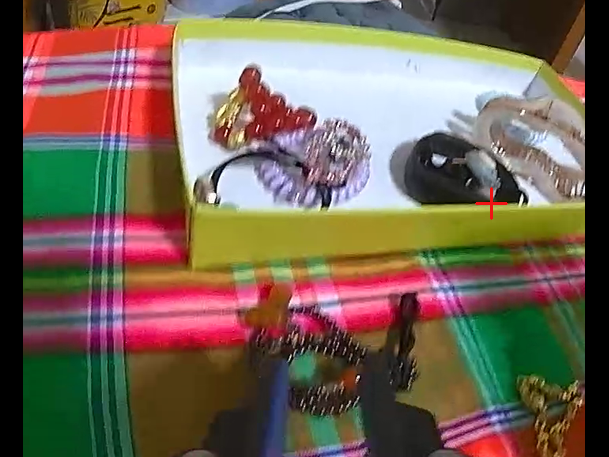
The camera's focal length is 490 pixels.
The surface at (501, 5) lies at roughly 186.5 cm from the camera.
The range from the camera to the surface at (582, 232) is 25.2 cm.
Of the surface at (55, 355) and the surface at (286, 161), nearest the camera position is the surface at (55, 355).
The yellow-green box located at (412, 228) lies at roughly 20.1 cm from the camera.
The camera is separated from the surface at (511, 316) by 20.6 cm.
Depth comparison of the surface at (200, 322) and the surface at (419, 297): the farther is the surface at (419, 297).
